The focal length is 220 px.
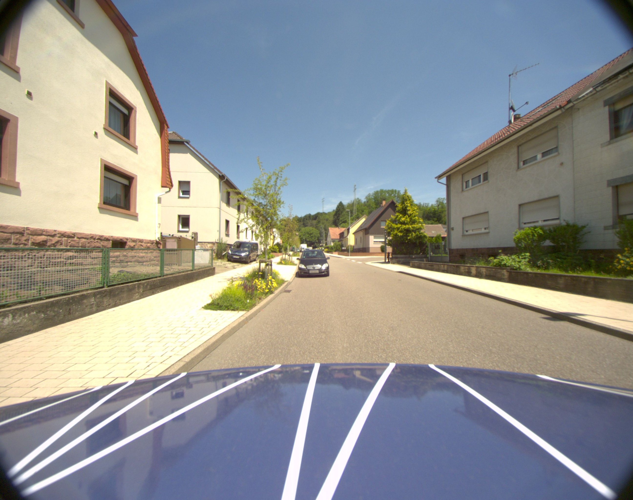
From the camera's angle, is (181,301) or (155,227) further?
(155,227)

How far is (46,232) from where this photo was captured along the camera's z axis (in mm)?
6123

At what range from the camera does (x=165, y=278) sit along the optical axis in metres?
7.48

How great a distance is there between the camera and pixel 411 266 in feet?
53.6

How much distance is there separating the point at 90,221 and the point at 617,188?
718 inches

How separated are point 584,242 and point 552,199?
7.65 ft

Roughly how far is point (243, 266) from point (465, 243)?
1635 centimetres

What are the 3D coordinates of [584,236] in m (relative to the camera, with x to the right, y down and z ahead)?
(10.56, -0.62, 8.81)

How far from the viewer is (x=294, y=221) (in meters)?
21.1

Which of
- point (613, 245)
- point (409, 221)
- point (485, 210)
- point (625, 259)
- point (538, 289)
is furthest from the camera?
point (409, 221)

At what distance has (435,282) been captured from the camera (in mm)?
9952

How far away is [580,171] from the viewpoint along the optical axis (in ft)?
29.3

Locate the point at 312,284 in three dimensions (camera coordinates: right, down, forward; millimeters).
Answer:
(-272, 1555, 10955)

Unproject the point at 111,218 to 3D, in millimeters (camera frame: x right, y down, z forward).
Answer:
(-7577, -1255, 8160)

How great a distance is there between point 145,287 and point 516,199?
1660 cm

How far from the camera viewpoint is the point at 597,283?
19.7 feet

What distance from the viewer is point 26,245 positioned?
566 centimetres

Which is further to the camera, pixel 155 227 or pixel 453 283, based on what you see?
pixel 155 227

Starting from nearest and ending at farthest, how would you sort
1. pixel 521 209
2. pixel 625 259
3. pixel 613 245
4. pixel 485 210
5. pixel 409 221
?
1. pixel 625 259
2. pixel 613 245
3. pixel 521 209
4. pixel 485 210
5. pixel 409 221

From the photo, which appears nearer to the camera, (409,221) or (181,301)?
(181,301)

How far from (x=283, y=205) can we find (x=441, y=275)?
9.49m

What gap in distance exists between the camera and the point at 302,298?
7.67 meters

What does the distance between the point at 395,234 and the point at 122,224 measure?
18112 mm
